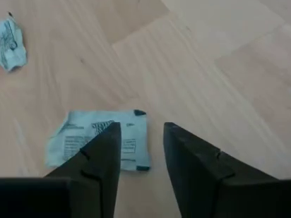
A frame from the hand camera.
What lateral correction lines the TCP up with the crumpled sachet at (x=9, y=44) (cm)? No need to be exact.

10 cm left, approximately.

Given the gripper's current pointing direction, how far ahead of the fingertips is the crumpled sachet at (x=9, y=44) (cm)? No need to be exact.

Roughly 10 cm ahead of the tips.

